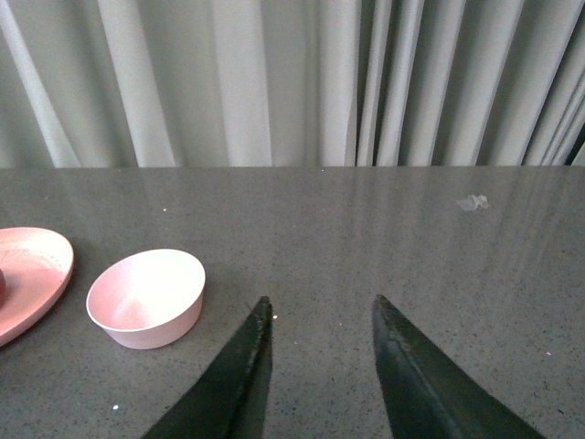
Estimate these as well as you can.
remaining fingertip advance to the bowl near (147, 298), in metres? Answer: Estimated 0.241m.
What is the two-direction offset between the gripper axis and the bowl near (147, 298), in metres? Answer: Move the gripper 0.176m to the left and 0.213m down.
